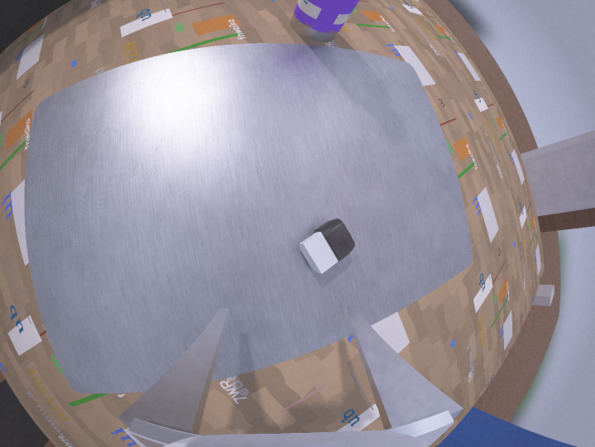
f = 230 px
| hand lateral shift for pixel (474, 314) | 23.8 centimetres right. |
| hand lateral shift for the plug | 2.7 centimetres right. |
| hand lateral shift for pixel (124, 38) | 16.2 centimetres left. |
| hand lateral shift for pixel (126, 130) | 12.1 centimetres left. |
